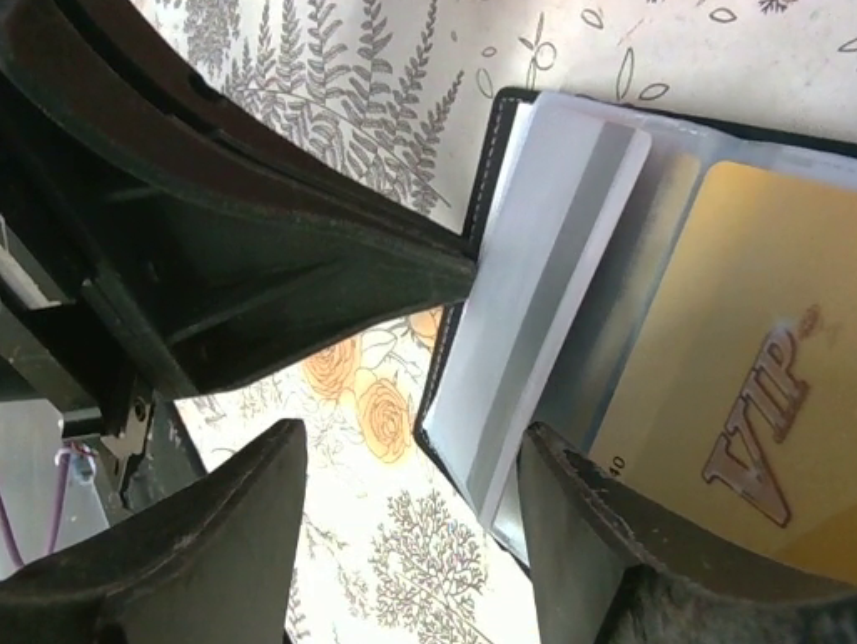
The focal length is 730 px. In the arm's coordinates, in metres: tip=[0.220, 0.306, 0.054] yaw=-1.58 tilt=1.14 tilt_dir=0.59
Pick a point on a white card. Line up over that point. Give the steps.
White card: at (543, 296)
Going straight down, the gripper lands at: (497, 425)
Gap right in the picture ≈ 0.018 m
Gap up in the picture ≈ 0.028 m
Picture right, in the arm's axes = (cos(yaw), sin(yaw)) = (cos(-1.58), sin(-1.58)) = (-0.009, -1.000)
Picture up, in the arm's axes = (-sin(yaw), cos(yaw)) = (1.000, -0.009)
Move = gap right × picture right + gap up × picture up = 0.018 × (-0.009, -1.000) + 0.028 × (1.000, -0.009) = (0.028, -0.018) m
Goal = tip + move = (0.220, 0.306) + (0.028, -0.018) = (0.248, 0.288) m
Length of the move = √(0.028² + (-0.018)²) = 0.033 m
Lined up already (within 0.02 m)? 0.033 ≥ 0.02, so no
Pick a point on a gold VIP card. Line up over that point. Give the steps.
Gold VIP card: at (852, 357)
Going straight down, the gripper lands at: (497, 425)
Gap right in the picture ≈ 0.077 m
Gap up in the picture ≈ 0.018 m
Picture right, in the arm's axes = (cos(yaw), sin(yaw)) = (cos(-1.58), sin(-1.58)) = (-0.009, -1.000)
Picture up, in the arm's axes = (-sin(yaw), cos(yaw)) = (1.000, -0.009)
Move = gap right × picture right + gap up × picture up = 0.077 × (-0.009, -1.000) + 0.018 × (1.000, -0.009) = (0.017, -0.077) m
Goal = tip + move = (0.220, 0.306) + (0.017, -0.077) = (0.237, 0.229) m
Length of the move = √(0.017² + (-0.077)²) = 0.079 m
Lined up already (within 0.02 m)? 0.079 ≥ 0.02, so no
